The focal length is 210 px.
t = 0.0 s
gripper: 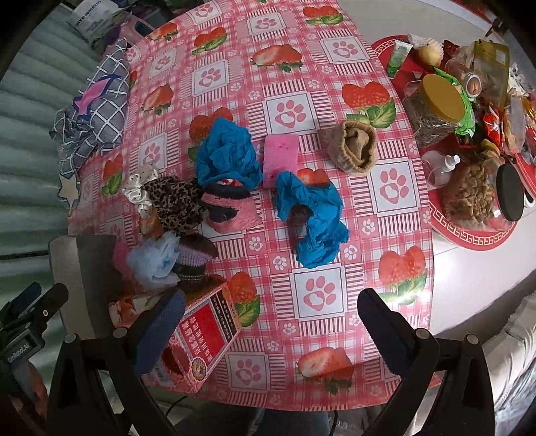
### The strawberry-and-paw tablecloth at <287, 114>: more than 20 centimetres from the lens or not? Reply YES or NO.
YES

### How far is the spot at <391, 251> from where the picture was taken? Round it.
24 centimetres

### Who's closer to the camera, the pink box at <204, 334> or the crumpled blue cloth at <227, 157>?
the pink box

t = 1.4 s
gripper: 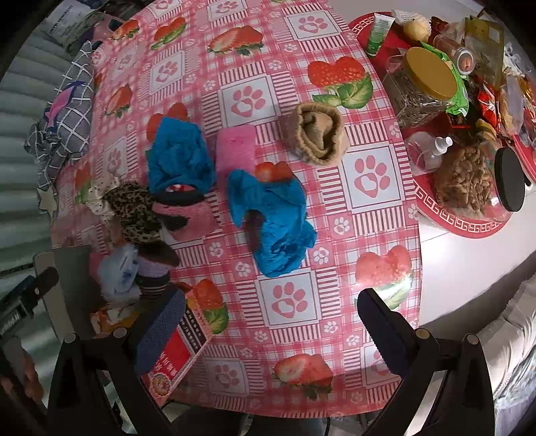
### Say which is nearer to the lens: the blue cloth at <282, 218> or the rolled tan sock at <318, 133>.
the rolled tan sock

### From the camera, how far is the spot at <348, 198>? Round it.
22 centimetres

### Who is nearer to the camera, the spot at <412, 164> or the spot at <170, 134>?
the spot at <170, 134>

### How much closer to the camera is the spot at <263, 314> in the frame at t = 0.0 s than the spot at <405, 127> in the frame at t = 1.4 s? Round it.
6 centimetres

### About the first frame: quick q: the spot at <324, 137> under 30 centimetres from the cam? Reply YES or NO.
YES

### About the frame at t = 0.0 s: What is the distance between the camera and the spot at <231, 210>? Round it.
23 centimetres

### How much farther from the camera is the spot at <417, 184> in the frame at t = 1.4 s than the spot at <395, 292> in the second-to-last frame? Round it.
13 centimetres

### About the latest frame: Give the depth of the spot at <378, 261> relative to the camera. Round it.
22 centimetres

